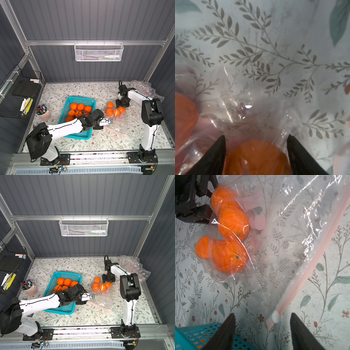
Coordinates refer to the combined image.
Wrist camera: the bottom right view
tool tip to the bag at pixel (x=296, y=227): 0.162m
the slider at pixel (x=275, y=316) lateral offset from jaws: right 0.027m
